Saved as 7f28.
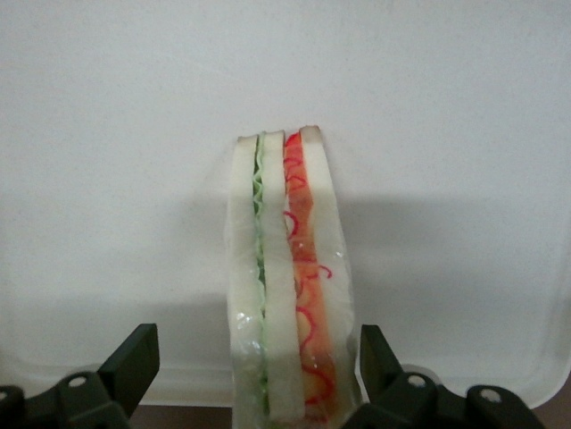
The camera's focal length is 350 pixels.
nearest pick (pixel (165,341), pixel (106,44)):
pixel (106,44)
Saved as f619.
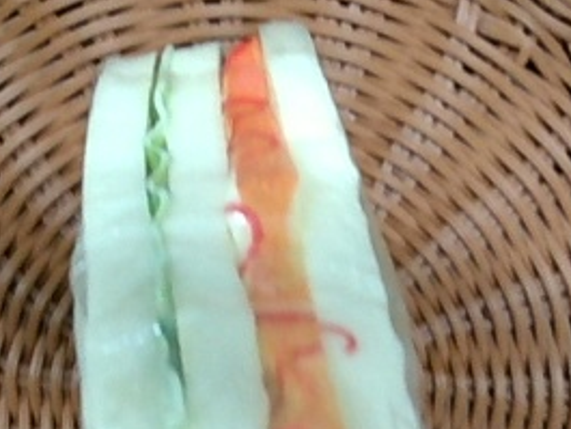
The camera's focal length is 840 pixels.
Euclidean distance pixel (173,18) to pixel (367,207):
78 millimeters
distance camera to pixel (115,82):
171 millimeters
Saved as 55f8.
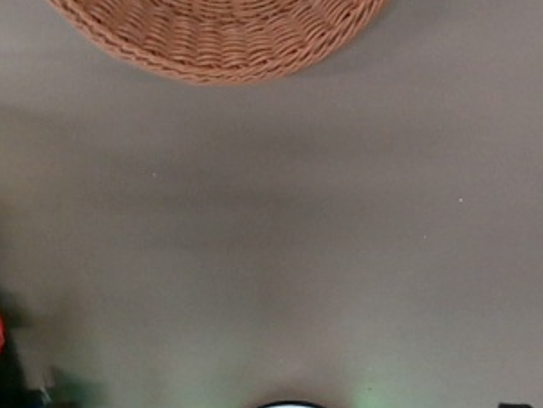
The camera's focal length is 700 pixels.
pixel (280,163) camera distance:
621 millimeters
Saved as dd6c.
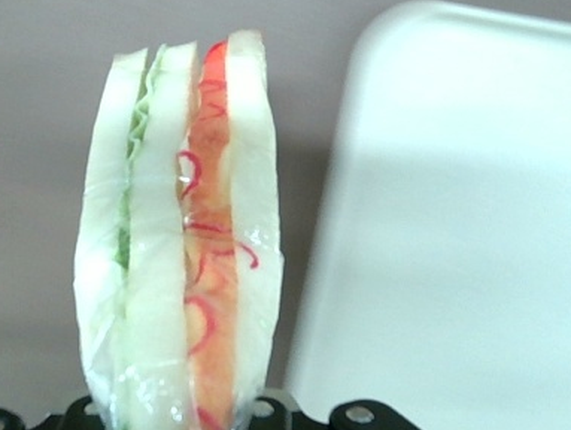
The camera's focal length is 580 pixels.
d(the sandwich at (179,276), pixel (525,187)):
217 millimeters
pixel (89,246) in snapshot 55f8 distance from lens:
681 millimeters
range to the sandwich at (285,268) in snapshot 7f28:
144 millimeters
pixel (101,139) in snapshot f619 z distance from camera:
158 millimeters
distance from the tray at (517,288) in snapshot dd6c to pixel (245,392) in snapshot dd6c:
224 millimeters
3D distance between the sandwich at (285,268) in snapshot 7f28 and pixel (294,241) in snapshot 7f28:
13 millimeters
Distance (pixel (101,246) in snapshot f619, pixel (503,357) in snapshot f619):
109 millimeters
